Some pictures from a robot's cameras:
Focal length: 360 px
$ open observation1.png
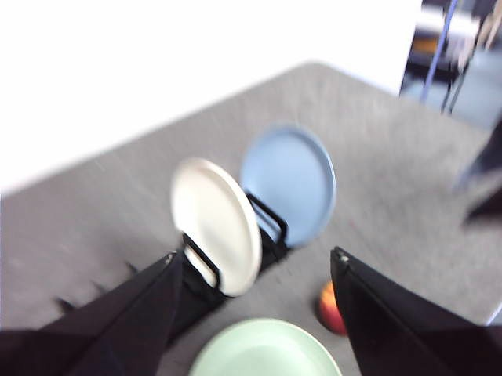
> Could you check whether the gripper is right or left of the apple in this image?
Left
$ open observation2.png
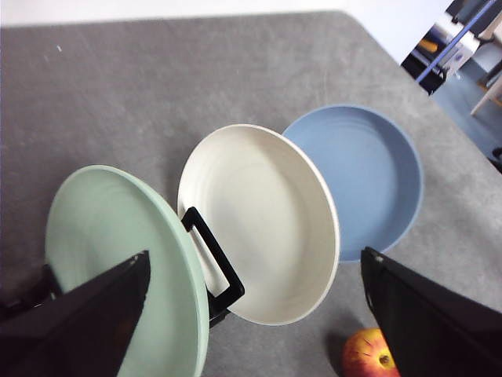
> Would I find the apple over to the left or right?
Right
